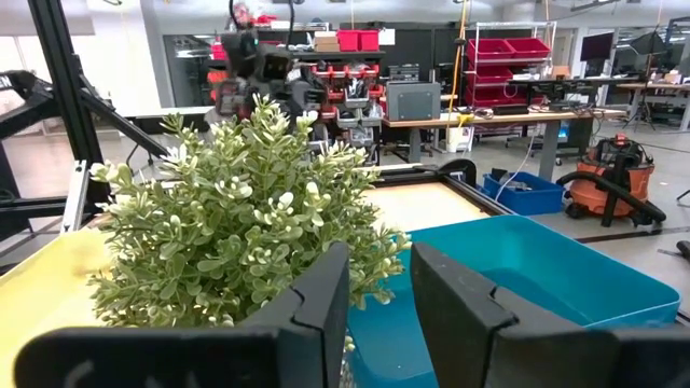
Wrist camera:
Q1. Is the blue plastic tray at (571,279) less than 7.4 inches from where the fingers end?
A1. no

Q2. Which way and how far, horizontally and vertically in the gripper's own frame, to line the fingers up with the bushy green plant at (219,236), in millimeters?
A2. left 73 millimeters / down 23 millimeters

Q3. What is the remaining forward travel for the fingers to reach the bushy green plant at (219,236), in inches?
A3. 2.2 inches

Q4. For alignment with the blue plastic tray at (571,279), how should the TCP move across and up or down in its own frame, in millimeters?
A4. right 221 millimeters / down 150 millimeters

